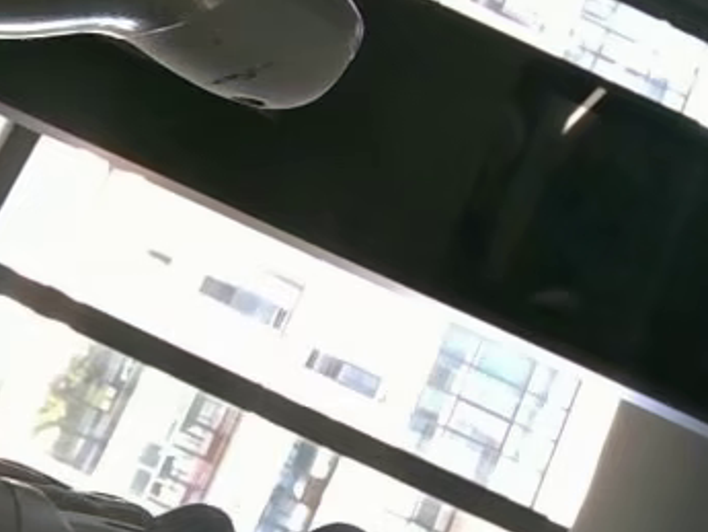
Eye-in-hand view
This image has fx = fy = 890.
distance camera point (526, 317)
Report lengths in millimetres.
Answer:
Roughly 415 mm
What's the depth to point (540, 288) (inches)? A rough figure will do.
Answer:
Roughly 16 in
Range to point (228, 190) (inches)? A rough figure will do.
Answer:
Roughly 16 in
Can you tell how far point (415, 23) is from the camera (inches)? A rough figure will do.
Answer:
Roughly 17 in
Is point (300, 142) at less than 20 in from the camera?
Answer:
Yes
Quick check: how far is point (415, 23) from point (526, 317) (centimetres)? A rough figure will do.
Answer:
Roughly 15 cm
